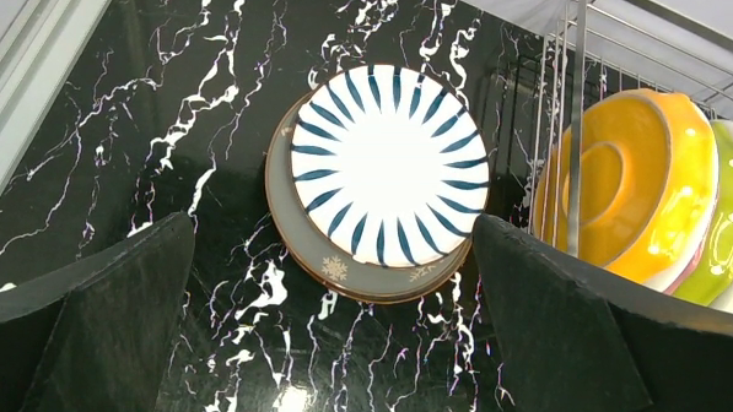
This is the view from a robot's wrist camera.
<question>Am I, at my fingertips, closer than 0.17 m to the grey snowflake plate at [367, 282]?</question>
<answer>No</answer>
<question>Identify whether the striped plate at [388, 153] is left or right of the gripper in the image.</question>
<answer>Right</answer>
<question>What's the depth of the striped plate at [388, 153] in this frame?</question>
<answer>About 0.47 m</answer>
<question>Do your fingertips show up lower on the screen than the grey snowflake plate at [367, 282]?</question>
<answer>No</answer>
